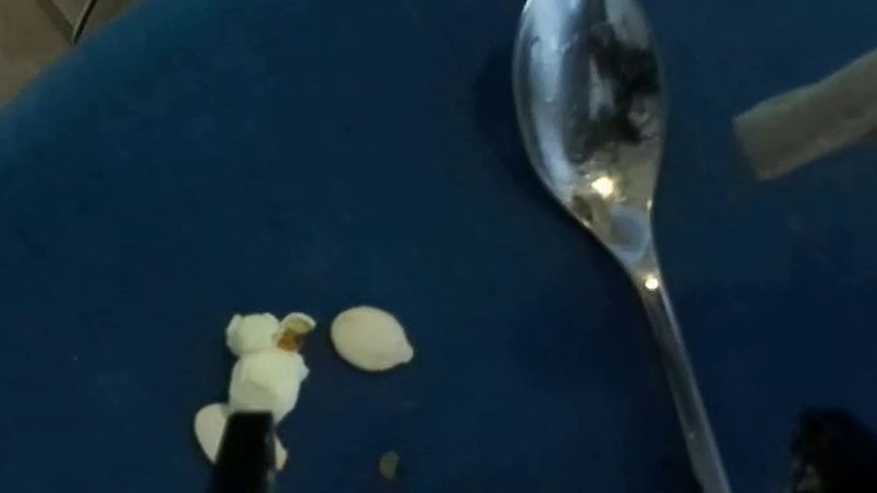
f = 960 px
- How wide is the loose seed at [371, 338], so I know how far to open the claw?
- 15 millimetres
